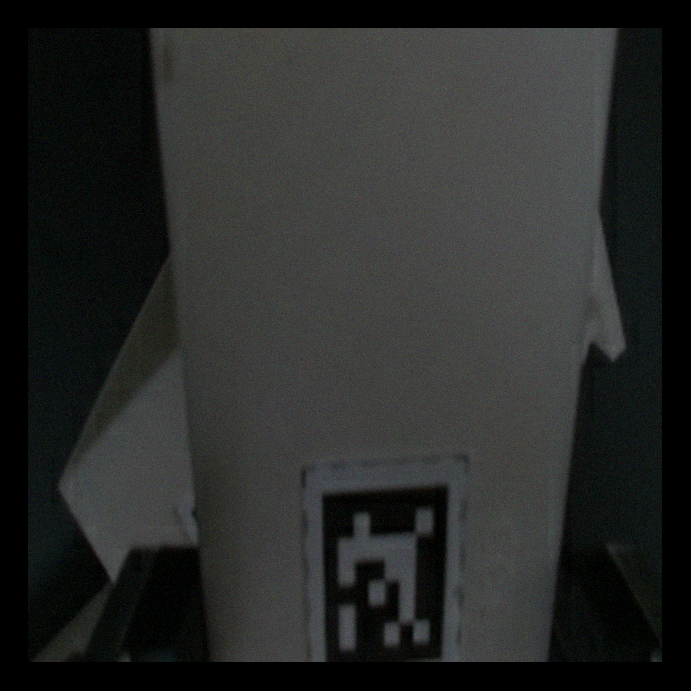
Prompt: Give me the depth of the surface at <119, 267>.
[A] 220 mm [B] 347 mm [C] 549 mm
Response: A

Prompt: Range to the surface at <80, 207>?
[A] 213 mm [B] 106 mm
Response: A

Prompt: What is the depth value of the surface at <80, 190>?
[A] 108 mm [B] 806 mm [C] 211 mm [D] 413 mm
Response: C

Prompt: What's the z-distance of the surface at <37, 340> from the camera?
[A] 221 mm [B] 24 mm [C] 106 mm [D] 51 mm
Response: A

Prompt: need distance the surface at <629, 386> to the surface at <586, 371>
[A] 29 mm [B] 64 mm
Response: A

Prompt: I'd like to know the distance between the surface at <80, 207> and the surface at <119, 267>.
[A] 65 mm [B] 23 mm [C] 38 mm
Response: B

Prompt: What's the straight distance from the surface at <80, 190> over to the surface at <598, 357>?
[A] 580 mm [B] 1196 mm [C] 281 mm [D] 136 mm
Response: C

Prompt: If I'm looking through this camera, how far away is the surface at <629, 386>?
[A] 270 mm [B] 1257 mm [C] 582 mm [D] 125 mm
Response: A

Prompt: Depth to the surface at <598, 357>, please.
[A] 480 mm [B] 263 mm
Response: B

